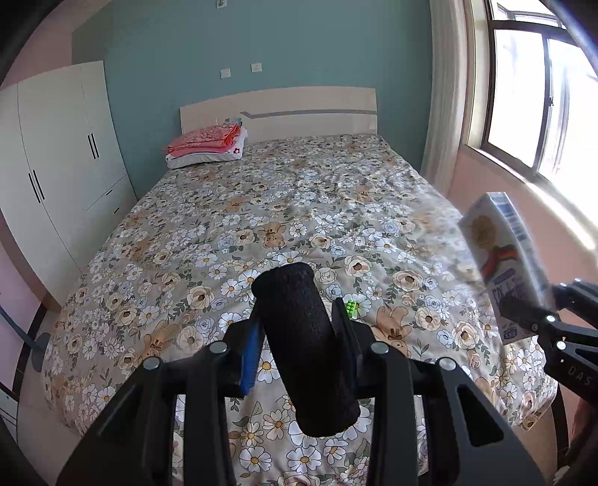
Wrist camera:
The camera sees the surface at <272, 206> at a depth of 98.9 cm.
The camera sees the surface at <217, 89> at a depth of 158.0 cm.
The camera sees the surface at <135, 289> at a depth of 64.1 cm.
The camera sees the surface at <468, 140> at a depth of 134.3 cm.
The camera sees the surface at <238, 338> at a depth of 8.5 cm.
